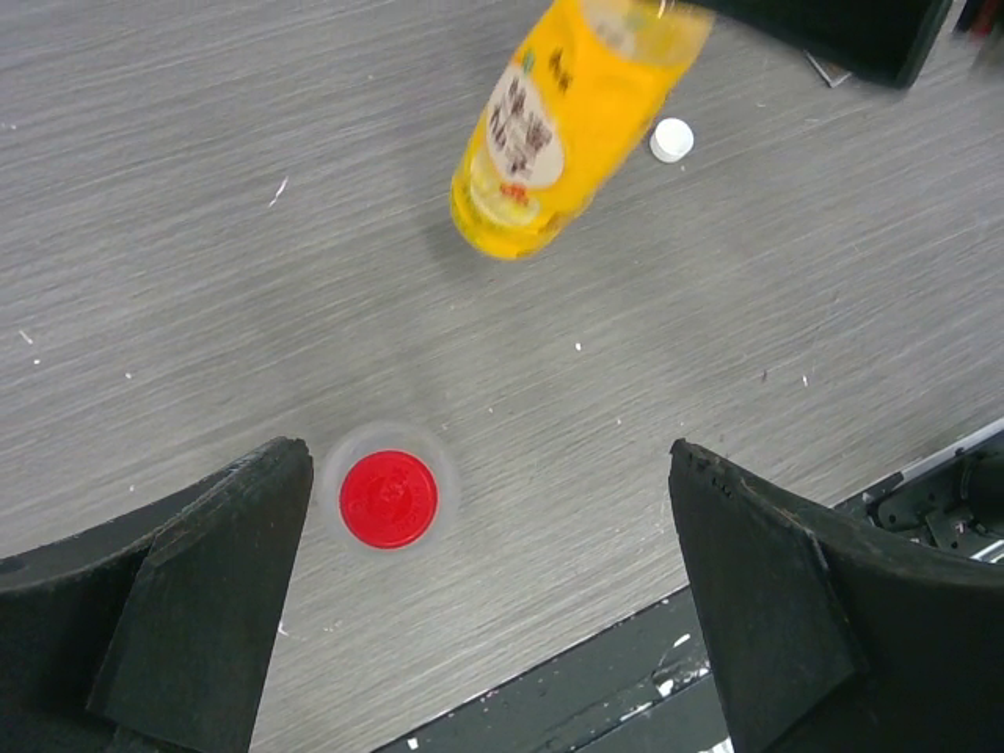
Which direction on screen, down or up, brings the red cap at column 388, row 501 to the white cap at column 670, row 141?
Up.
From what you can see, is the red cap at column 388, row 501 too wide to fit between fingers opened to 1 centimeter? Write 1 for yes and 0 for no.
1
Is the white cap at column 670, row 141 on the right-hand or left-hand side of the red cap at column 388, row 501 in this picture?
Right.
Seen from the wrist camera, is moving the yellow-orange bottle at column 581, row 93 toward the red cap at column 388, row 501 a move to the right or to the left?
Left.
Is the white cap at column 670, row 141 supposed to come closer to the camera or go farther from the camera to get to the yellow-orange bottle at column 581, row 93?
Closer.
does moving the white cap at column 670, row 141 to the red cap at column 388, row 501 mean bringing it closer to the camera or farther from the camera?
Closer.
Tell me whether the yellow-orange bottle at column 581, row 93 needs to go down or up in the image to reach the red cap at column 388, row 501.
Down.
